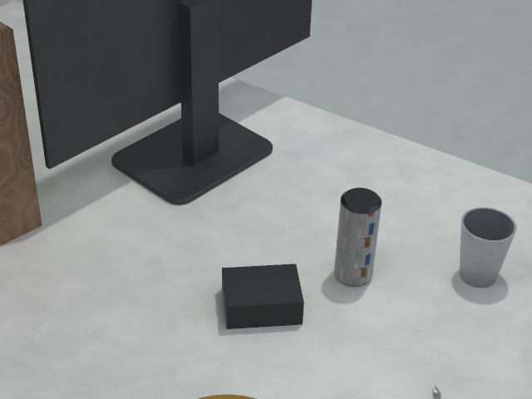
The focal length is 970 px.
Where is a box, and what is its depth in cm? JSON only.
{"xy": [262, 296], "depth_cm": 123.7}
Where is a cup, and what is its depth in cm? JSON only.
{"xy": [481, 252], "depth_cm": 127.2}
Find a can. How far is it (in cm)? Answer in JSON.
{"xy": [357, 236], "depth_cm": 125.6}
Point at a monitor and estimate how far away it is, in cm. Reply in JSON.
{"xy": [150, 72], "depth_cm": 138.0}
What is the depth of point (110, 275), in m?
1.320
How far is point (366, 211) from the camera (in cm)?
123.3
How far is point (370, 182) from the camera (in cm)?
150.3
